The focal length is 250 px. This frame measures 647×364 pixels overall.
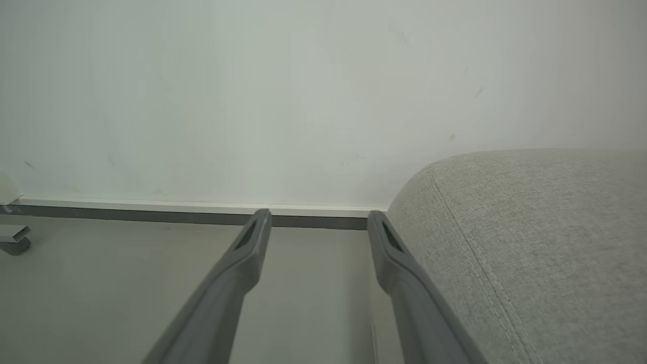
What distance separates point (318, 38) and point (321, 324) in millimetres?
501

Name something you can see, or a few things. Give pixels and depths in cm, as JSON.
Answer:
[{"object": "seat", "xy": [531, 243], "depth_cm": 15.6}, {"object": "baseboard", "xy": [151, 207], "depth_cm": 64.7}]

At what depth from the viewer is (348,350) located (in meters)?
0.42

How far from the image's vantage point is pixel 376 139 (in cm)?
50.5

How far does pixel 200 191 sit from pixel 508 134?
695mm

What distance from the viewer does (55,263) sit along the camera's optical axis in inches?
22.49

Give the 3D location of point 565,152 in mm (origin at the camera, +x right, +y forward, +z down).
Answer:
(240, 233, -48)

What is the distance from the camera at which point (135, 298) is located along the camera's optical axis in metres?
0.50

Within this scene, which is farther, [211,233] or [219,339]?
[211,233]

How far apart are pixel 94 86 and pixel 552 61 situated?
0.85 meters

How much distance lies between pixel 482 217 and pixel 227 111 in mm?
477

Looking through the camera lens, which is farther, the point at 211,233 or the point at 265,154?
the point at 211,233

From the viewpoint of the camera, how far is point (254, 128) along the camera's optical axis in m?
0.51

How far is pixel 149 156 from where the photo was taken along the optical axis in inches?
22.33

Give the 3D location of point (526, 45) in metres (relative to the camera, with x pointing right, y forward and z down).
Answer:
(0.334, 0.385, -0.256)

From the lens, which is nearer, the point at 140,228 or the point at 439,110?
the point at 439,110

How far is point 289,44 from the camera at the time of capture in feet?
1.36

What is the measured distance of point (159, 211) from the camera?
2.159ft
